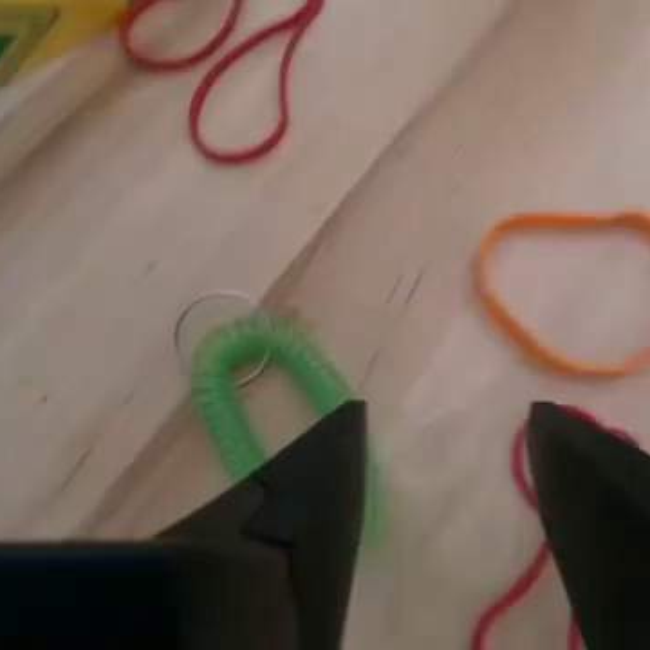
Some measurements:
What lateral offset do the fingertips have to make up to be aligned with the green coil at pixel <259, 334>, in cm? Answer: 4.6 cm left.
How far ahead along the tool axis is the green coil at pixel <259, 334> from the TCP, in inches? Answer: ~1.7 in.
